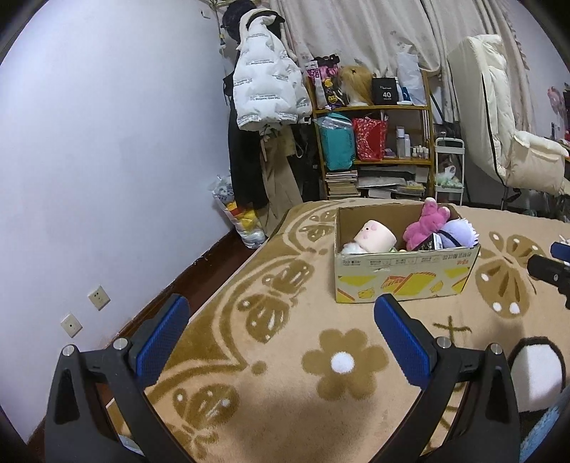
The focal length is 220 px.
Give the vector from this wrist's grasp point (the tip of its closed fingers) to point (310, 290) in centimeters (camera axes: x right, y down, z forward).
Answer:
(5.2, 7.3, 26.7)

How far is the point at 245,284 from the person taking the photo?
1.491ft

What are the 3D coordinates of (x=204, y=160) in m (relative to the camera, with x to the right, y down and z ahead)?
(-0.465, -0.428, 1.208)

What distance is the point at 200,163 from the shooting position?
3.888 ft

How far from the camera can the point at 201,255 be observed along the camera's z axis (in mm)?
1274

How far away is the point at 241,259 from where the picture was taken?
141.2cm

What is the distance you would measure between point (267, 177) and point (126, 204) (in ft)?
2.578

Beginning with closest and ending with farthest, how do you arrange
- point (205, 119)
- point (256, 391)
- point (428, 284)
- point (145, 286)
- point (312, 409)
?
point (312, 409) → point (256, 391) → point (428, 284) → point (145, 286) → point (205, 119)

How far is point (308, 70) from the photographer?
100.4 centimetres

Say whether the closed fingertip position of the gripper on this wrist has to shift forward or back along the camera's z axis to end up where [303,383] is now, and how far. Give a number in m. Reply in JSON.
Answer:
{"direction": "forward", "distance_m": 0.109}

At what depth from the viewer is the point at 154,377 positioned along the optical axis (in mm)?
60

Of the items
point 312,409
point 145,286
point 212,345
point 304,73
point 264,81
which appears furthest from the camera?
point 304,73

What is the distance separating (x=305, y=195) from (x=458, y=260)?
1.139 metres

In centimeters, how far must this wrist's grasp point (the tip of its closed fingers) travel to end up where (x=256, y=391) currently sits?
20.7

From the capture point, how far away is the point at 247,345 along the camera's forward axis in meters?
0.323

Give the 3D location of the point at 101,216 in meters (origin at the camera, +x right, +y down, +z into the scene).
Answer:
(-0.790, -0.072, 0.721)

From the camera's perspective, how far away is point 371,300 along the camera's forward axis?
33.8cm

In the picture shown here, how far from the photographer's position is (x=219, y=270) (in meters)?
1.341

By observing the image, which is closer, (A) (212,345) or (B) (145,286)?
(A) (212,345)

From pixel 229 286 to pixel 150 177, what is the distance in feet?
2.640

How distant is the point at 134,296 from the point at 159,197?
0.521 metres

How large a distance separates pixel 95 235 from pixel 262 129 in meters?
0.938

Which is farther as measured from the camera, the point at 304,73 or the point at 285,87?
the point at 304,73

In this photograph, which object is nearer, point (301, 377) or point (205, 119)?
point (301, 377)

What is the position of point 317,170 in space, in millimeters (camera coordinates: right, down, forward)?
(222, -396, 1346)

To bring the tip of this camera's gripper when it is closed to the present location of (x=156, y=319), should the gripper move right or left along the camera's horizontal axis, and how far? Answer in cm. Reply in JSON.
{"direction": "left", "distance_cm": 5.3}

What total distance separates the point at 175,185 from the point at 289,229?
2.497ft
